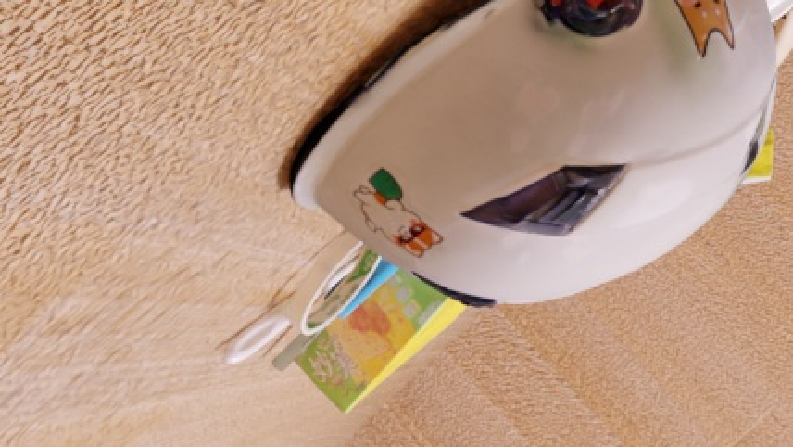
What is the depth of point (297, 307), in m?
1.16
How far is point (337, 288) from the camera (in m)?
1.13
